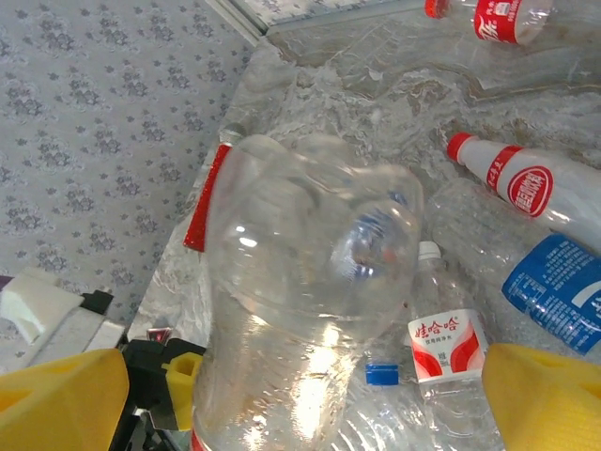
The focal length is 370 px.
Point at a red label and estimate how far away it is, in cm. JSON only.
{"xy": [531, 185], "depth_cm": 29.5}
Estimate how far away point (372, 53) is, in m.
0.532
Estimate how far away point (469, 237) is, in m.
0.365
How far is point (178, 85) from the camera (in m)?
0.717
